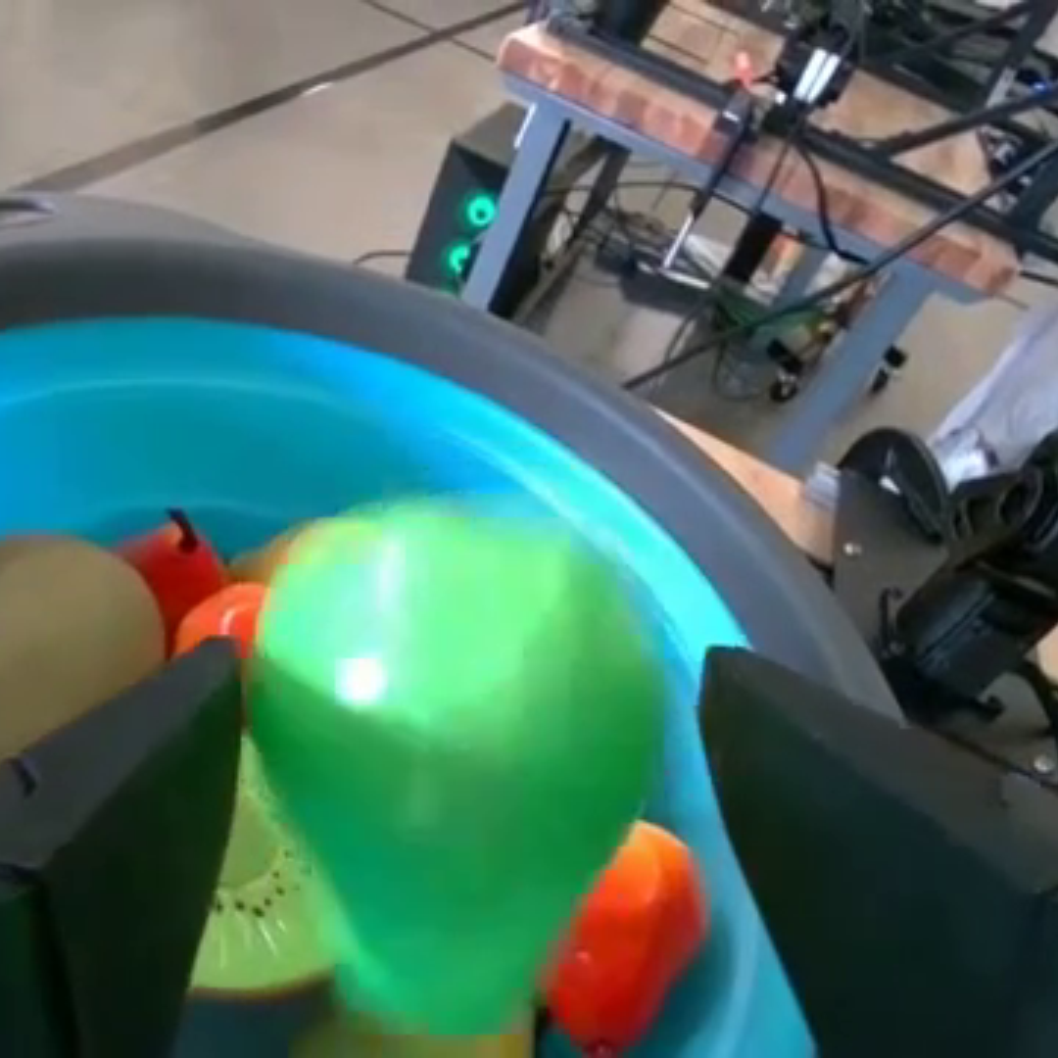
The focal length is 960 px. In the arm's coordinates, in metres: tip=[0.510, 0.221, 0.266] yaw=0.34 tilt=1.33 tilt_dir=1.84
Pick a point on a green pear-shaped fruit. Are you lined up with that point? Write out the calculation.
Green pear-shaped fruit: at (456, 721)
Where the gripper would land, going straight down: (475, 703)
Offset right in the picture ≈ -0.005 m
Offset up in the picture ≈ -0.009 m
Picture right, in the arm's axes = (cos(yaw), sin(yaw)) = (cos(0.34), sin(0.34)) = (0.943, 0.333)
Picture up, in the arm's axes = (-sin(yaw), cos(yaw)) = (-0.333, 0.943)
Move = offset right × picture right + offset up × picture up = -0.005 × (0.943, 0.333) + (-0.009) × (-0.333, 0.943) = (-0.002, -0.010) m
Goal = tip + move = (0.510, 0.221) + (-0.002, -0.010) = (0.508, 0.211) m
Distance to move = √((-0.002)² + (-0.010)²) = 0.010 m
Lined up (within 0.02 m)? 0.010 < 0.02, so yes
